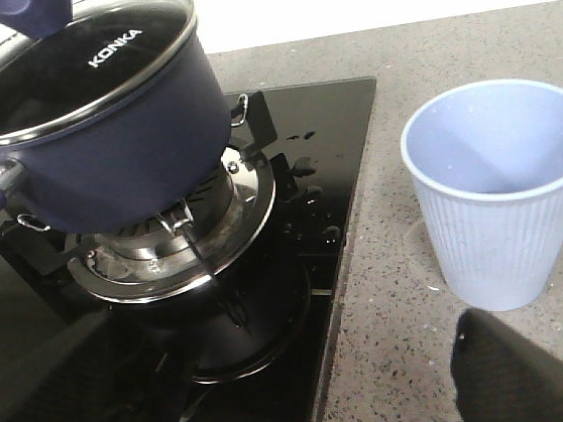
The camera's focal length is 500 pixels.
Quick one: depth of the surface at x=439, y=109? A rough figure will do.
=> about 254 mm
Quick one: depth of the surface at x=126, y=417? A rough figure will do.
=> about 292 mm
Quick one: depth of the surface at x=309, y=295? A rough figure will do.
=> about 321 mm
